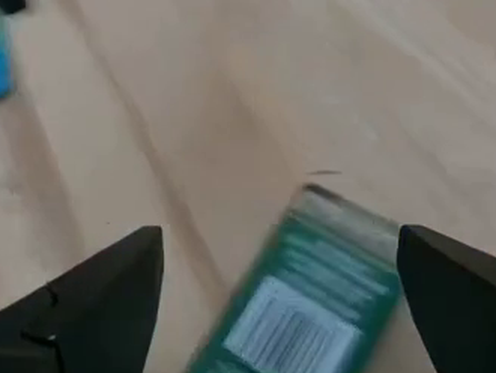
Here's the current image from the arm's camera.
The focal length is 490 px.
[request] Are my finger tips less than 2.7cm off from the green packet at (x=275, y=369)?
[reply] No
